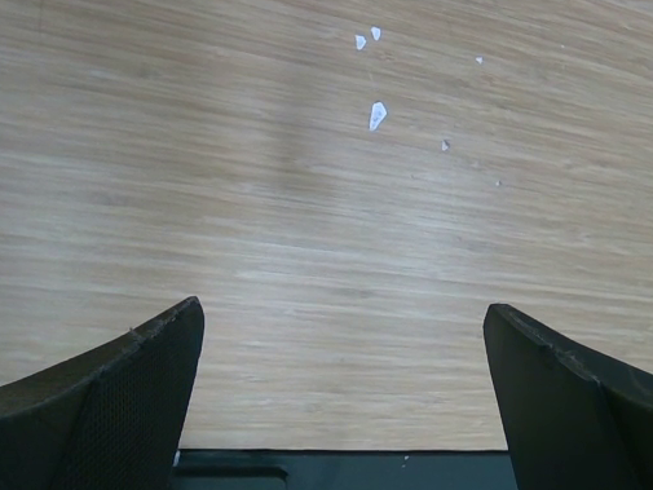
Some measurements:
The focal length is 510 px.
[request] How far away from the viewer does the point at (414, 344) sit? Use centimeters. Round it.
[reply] 34cm
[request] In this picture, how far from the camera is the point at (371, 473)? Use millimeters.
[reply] 354mm
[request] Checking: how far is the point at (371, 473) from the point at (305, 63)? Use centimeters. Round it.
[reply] 27cm
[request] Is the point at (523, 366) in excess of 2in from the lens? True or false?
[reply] true
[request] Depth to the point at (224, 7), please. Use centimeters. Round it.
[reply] 27cm
